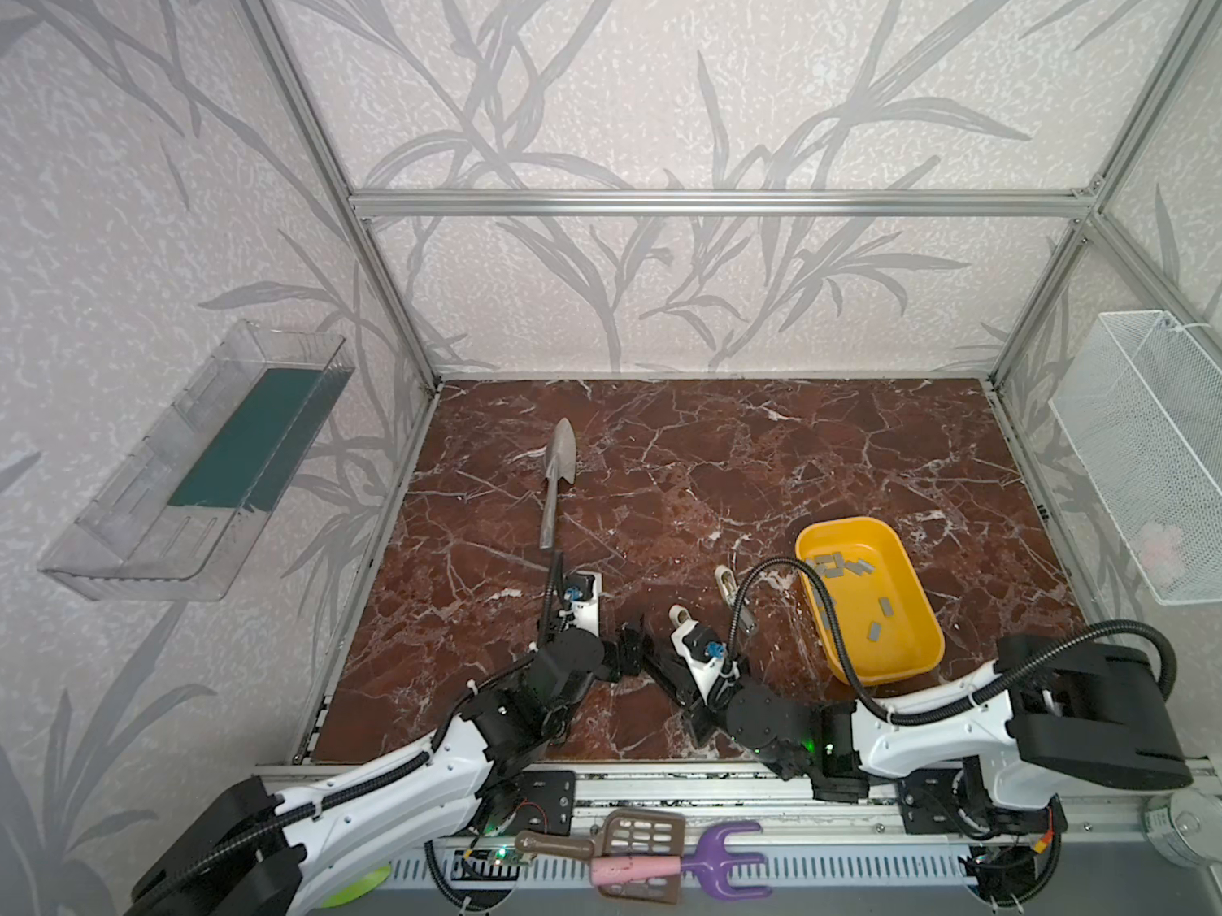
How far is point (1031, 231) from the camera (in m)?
1.032
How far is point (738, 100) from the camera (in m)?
0.866
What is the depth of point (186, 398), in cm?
67.7
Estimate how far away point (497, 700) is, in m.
0.647
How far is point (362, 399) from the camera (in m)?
1.045
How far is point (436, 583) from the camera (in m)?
0.954
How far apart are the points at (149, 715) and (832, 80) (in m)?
1.135
